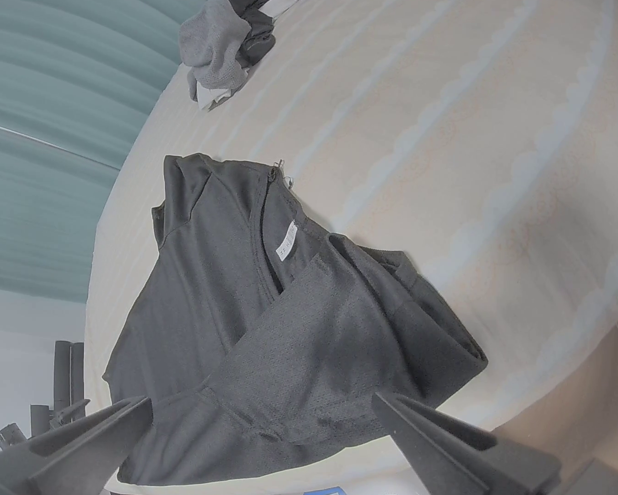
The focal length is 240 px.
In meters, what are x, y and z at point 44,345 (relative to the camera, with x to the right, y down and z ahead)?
(-2.303, 0.808, 1.155)

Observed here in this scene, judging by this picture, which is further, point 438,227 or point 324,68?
point 324,68

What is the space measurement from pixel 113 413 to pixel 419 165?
0.207 meters

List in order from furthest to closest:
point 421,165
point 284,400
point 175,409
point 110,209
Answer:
1. point 110,209
2. point 175,409
3. point 421,165
4. point 284,400

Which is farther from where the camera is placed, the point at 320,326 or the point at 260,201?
the point at 260,201

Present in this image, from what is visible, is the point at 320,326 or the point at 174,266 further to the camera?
the point at 174,266

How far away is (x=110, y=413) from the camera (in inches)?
1.91

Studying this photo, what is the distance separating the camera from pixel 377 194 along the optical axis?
16.9 centimetres

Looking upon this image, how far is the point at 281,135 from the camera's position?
25.0cm

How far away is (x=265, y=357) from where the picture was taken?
0.153 metres

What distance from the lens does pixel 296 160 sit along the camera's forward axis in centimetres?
22.4

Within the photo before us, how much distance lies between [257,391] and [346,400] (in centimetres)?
6.7

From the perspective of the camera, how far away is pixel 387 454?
0.114m

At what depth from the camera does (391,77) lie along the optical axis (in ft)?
0.622

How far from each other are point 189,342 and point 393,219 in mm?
239

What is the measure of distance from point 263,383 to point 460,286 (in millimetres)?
137

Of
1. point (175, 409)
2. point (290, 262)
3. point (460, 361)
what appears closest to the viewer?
point (460, 361)

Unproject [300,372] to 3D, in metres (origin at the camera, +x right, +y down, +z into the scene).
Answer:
(-0.003, 0.077, 0.137)

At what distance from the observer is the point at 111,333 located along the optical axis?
452mm

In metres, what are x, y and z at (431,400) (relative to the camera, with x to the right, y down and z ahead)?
(0.067, 0.075, 0.104)

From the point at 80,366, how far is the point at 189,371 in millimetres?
2252

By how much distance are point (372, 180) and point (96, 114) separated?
169.2cm

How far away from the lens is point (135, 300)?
1.176 ft
